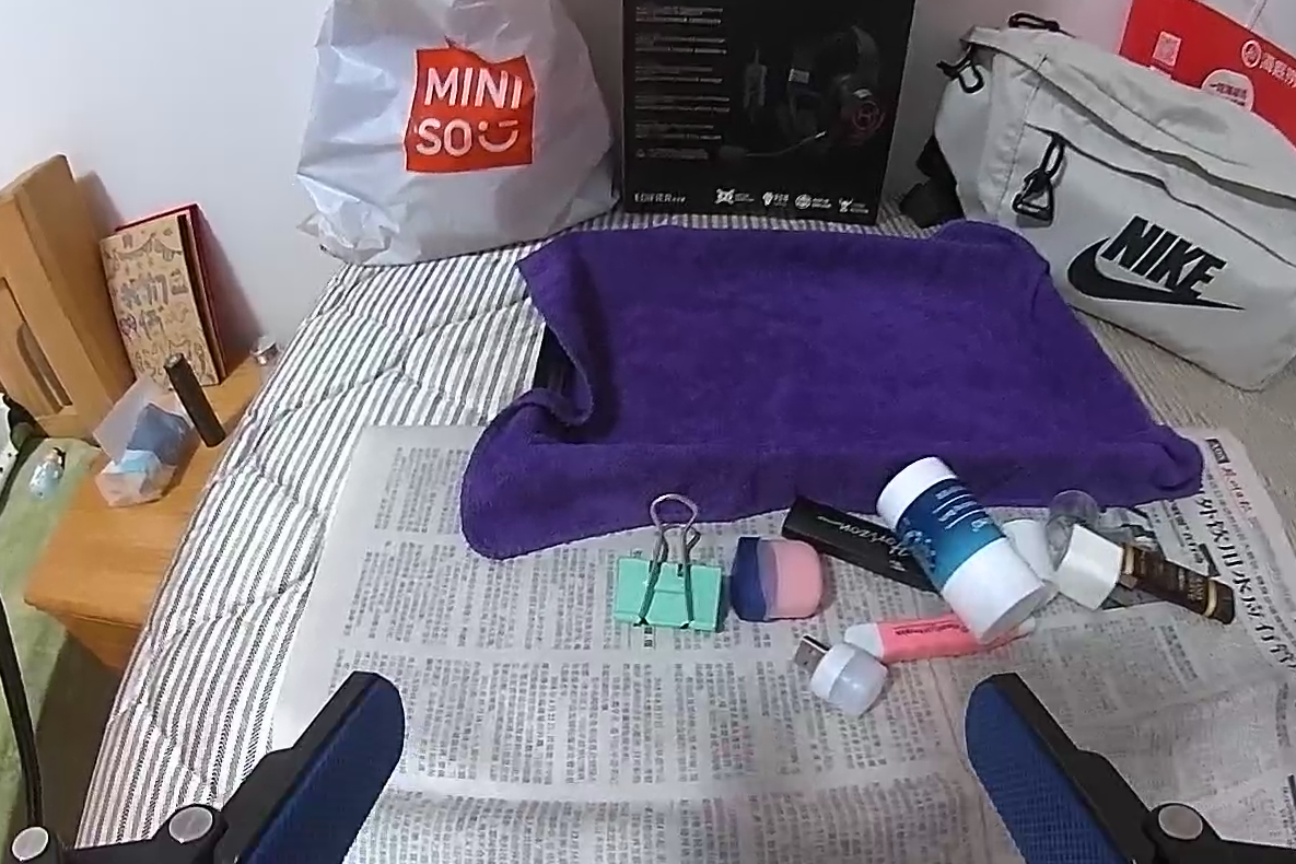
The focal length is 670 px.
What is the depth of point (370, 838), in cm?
19.9
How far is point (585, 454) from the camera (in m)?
0.282
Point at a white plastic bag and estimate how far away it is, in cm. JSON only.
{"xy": [456, 118], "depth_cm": 36.6}
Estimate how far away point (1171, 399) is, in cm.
38.6
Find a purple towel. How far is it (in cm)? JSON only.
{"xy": [742, 371], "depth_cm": 37.3}
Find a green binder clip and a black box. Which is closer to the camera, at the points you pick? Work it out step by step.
Green binder clip: pixel (663, 593), depth ≈ 26.9 cm
Black box: pixel (766, 49), depth ≈ 40.8 cm
Comparison: 26.9 < 40.8
Answer: green binder clip
